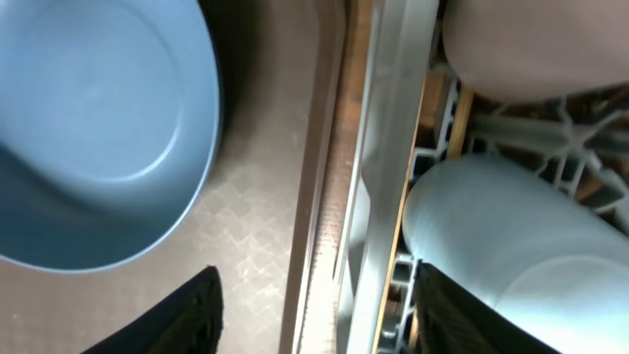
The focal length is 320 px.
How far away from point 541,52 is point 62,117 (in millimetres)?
264

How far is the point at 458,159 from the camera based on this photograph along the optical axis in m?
0.168

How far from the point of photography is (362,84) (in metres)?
0.188

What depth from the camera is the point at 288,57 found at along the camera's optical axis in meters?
0.191

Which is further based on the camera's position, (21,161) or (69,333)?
(69,333)

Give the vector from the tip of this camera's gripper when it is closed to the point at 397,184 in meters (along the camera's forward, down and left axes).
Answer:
(0.009, -0.032, -0.028)

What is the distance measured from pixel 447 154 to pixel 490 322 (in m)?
0.128

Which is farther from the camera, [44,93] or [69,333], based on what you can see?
[69,333]

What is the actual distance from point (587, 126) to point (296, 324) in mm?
215

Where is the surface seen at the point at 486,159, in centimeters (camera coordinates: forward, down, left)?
(16.2, -0.8, -9.0)

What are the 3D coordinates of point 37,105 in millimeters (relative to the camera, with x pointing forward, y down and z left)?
(211, -47, 183)

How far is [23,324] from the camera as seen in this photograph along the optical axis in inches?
10.18

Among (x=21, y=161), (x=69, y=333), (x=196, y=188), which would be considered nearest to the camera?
(x=196, y=188)

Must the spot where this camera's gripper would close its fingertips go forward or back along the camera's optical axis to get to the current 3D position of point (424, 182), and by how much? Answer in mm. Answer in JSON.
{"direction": "forward", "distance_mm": 75}

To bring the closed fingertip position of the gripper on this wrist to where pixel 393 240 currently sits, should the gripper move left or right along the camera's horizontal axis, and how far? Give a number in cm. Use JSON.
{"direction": "right", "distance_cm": 2.8}

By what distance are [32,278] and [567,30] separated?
35.2cm

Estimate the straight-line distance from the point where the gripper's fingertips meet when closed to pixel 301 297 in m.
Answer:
0.138

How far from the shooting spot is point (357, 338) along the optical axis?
0.381ft

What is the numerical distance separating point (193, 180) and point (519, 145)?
17.7 centimetres

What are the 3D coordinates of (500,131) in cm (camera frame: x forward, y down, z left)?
(16.9, -2.4, -10.1)

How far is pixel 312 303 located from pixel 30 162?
0.713ft

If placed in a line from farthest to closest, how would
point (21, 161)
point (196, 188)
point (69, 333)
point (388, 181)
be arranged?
1. point (69, 333)
2. point (21, 161)
3. point (196, 188)
4. point (388, 181)

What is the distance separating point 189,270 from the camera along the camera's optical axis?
230 mm

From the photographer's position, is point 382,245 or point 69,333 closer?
point 382,245

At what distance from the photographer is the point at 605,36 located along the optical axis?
0.267 ft

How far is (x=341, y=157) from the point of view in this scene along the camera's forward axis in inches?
7.83

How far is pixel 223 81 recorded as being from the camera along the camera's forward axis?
0.650 ft
